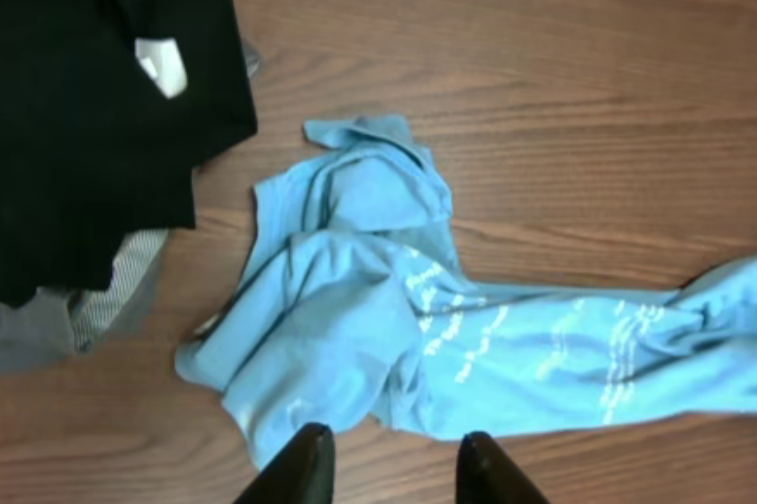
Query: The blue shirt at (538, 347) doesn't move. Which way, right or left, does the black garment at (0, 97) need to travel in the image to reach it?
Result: Right.
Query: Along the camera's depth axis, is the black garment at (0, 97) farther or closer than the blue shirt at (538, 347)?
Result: Closer.
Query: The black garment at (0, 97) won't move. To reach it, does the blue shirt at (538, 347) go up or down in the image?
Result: Up.
